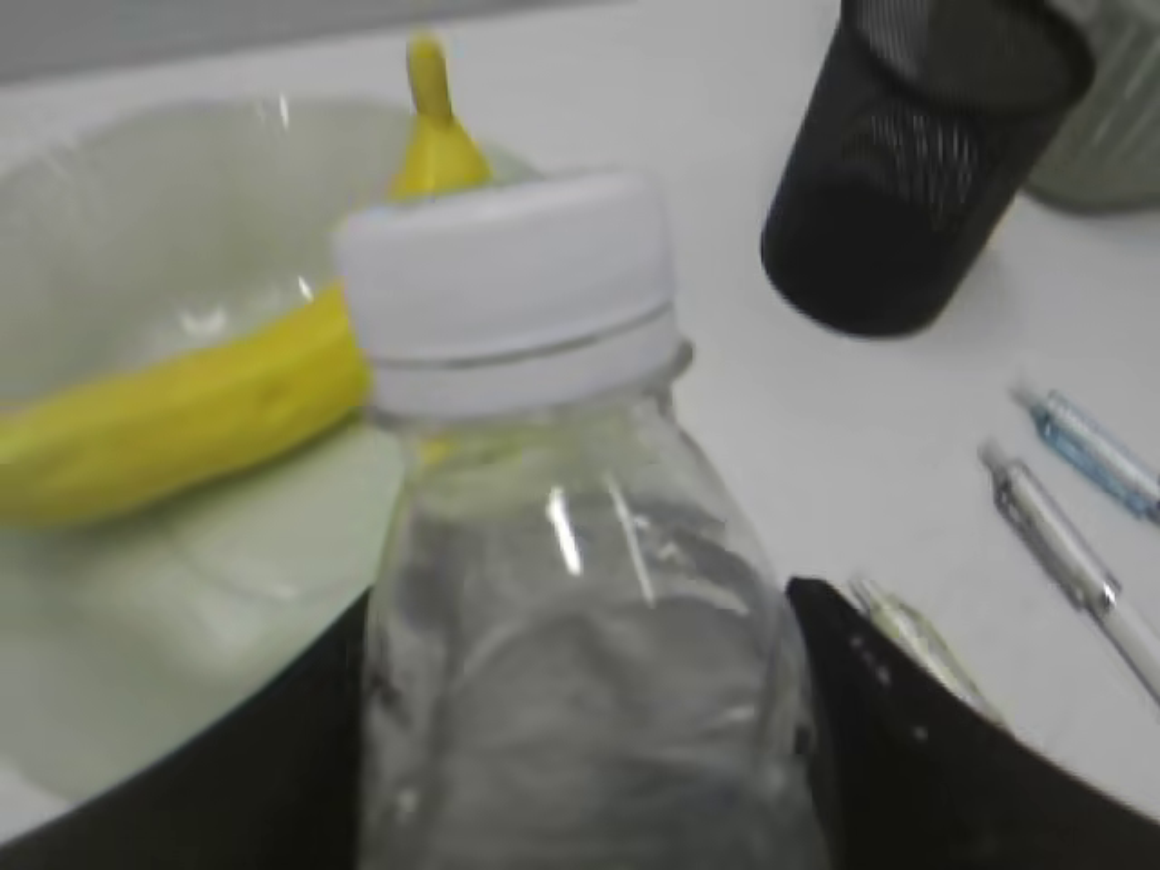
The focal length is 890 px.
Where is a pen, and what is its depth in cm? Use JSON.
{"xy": [1024, 502], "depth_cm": 29.6}
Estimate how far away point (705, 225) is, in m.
0.373
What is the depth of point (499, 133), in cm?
39.3
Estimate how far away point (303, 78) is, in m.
0.399
